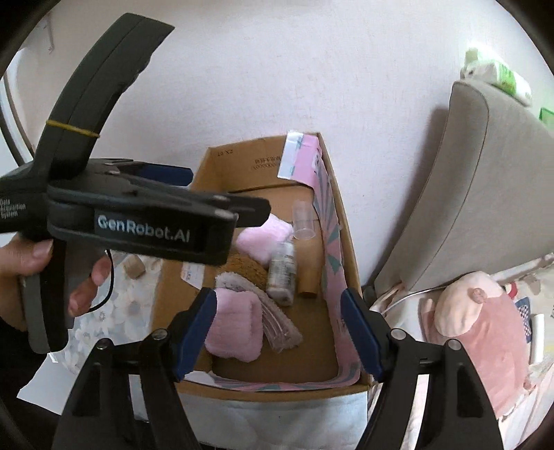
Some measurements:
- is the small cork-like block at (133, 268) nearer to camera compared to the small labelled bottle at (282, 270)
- No
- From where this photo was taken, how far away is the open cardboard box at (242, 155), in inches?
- ~11.9 in
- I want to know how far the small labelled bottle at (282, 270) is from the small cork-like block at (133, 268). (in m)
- ~0.239 m
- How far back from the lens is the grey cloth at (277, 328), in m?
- ~0.200 m
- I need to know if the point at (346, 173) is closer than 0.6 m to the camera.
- Yes
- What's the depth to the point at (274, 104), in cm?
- ~24.9 cm
